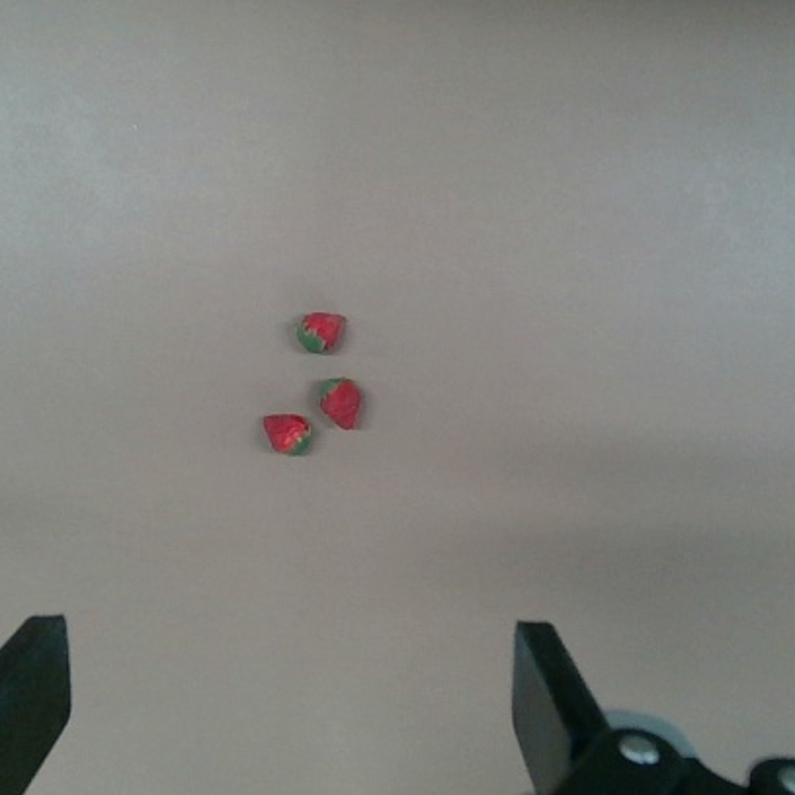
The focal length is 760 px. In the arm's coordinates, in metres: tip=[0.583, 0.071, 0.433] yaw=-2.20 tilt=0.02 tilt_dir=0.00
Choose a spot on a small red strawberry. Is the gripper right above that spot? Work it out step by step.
Small red strawberry: pixel (336, 397)
Going straight down, the gripper lands at: (336, 384)
Offset right in the picture ≈ 0.001 m
Offset up in the picture ≈ -0.009 m
Picture right, in the arm's axes = (cos(yaw), sin(yaw)) = (cos(-2.20), sin(-2.20)) = (-0.589, -0.808)
Picture up, in the arm's axes = (-sin(yaw), cos(yaw)) = (0.808, -0.589)
Move = offset right × picture right + offset up × picture up = 0.001 × (-0.589, -0.808) + (-0.009) × (0.808, -0.589) = (-0.008, 0.004) m
New position = tip + move = (0.583, 0.071) + (-0.008, 0.004) = (0.575, 0.075) m
Distance to move = √((-0.008)² + 0.004²) = 0.009 m
Lined up (within 0.02 m)? 0.009 < 0.02, so yes
